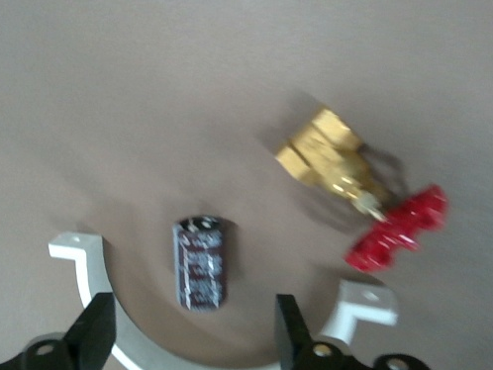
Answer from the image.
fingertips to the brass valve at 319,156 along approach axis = 2.2 cm
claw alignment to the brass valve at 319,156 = right by 5.8 cm / up by 7.1 cm
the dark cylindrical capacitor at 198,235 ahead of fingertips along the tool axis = 4.3 cm
